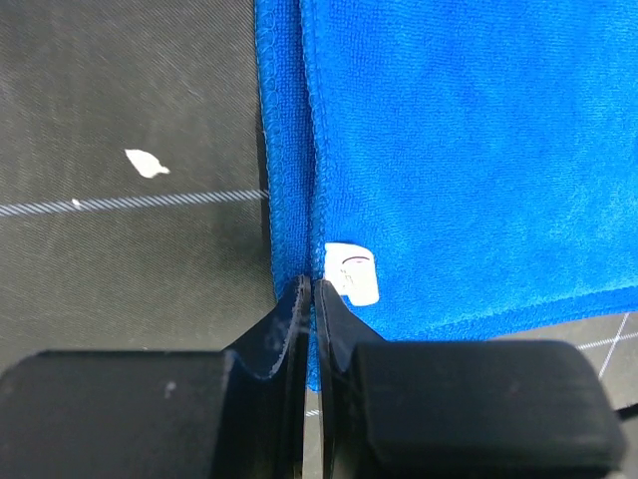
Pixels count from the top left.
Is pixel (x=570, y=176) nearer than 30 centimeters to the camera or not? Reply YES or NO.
YES
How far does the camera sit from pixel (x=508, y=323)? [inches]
7.5
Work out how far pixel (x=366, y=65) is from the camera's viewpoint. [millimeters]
123
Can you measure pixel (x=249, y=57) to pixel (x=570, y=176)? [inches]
5.6
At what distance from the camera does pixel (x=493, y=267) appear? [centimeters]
17.6
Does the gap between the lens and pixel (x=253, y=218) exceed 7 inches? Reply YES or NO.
NO
